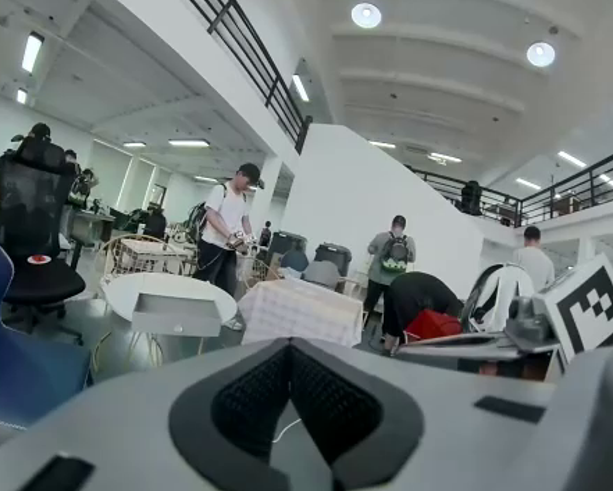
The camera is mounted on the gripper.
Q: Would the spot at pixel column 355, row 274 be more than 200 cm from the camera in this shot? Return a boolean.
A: true
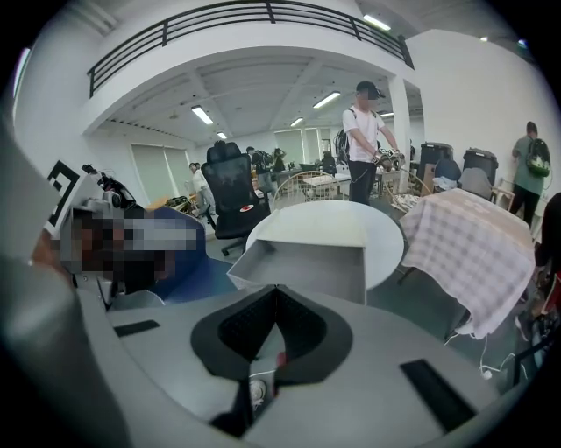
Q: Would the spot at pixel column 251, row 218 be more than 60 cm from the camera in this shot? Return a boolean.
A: true
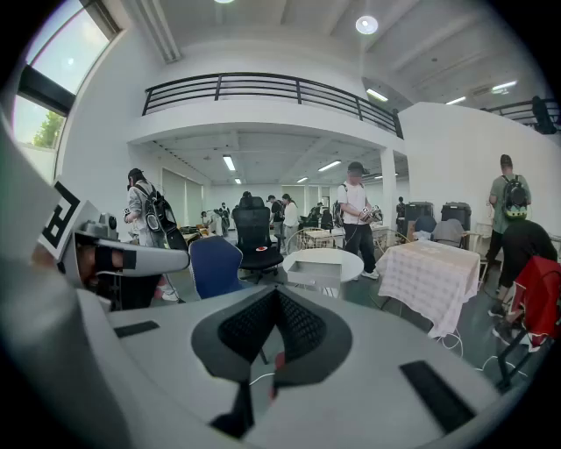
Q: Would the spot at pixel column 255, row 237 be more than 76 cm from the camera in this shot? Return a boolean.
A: true
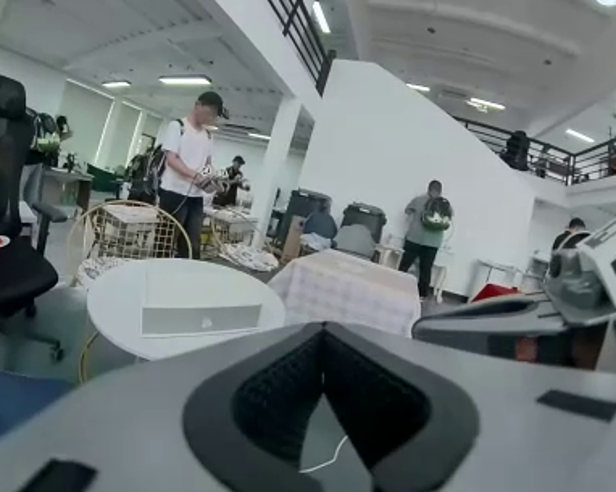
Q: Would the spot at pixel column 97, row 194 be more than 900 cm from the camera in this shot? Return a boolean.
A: false
